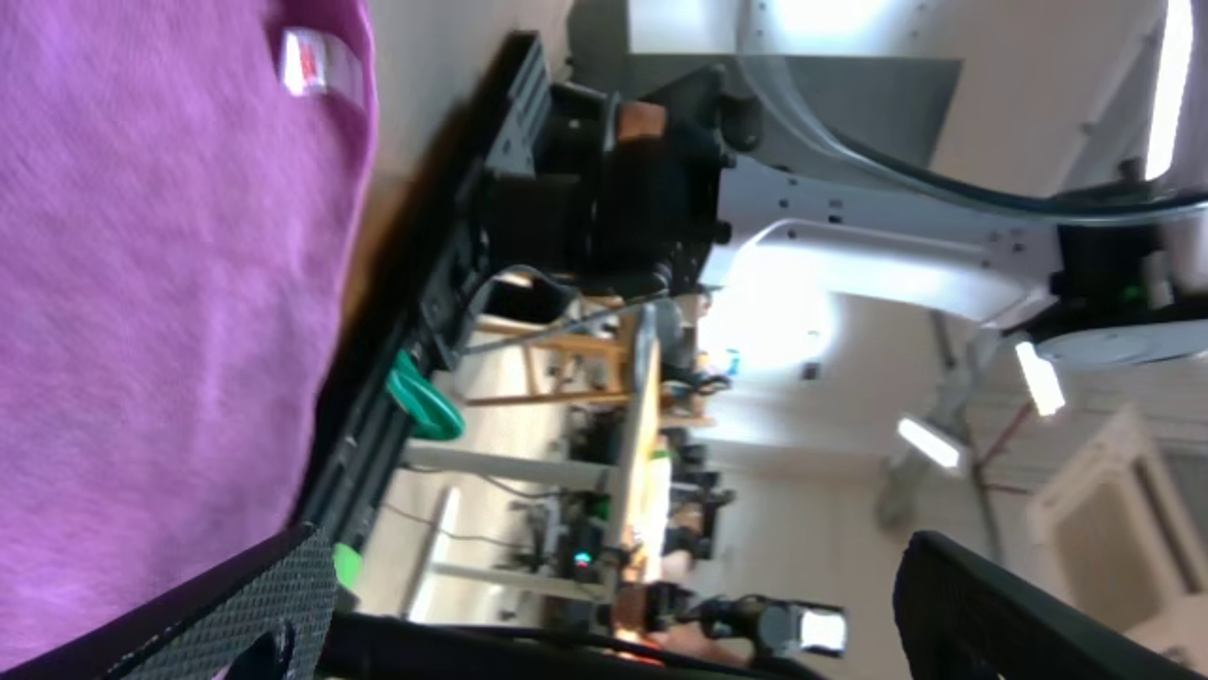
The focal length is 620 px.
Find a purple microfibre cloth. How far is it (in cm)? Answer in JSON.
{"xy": [182, 172], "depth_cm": 19.9}
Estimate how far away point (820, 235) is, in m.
0.341
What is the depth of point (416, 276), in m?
0.320
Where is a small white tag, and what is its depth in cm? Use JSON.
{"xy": [321, 65], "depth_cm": 25.3}
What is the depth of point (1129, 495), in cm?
222.2
